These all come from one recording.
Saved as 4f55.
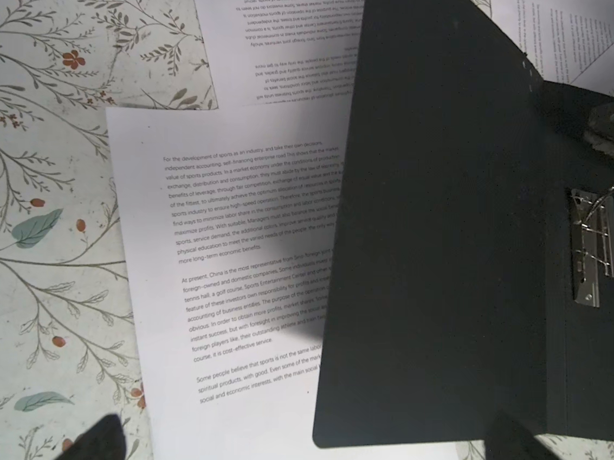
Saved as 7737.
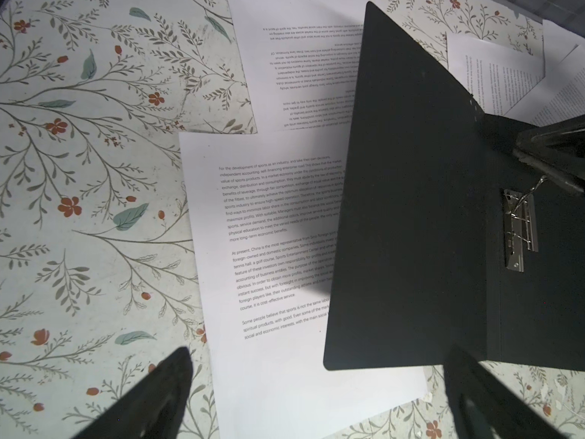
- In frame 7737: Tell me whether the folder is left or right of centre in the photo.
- right
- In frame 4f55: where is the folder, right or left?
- right
